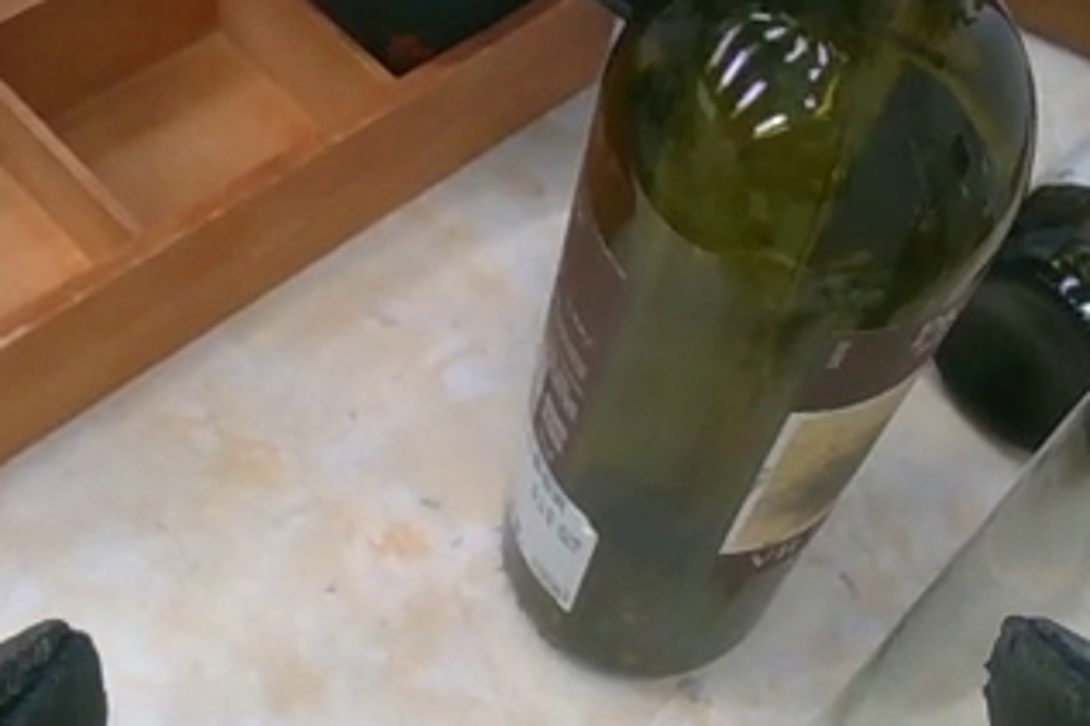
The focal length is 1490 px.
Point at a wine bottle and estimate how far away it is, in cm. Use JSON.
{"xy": [802, 184], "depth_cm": 23.0}
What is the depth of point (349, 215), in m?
0.436
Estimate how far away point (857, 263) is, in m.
0.237
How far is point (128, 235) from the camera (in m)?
0.383
